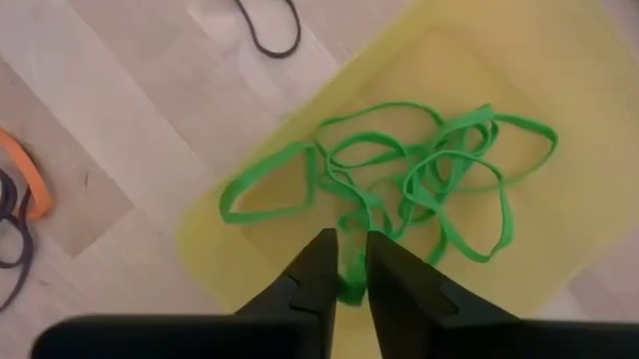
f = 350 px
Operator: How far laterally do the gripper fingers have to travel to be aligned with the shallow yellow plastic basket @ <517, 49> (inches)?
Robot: The arm's lateral step to align the jaws with the shallow yellow plastic basket @ <517, 49> is 3.9 in to the right.
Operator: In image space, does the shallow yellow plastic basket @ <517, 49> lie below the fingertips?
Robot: No.
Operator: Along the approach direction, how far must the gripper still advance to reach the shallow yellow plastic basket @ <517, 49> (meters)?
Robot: Along where the gripper points, the separation between its tips and the shallow yellow plastic basket @ <517, 49> is 0.115 m.
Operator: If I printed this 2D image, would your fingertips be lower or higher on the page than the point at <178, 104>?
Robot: In the 2D image, the fingertips appear lower than the point at <178, 104>.
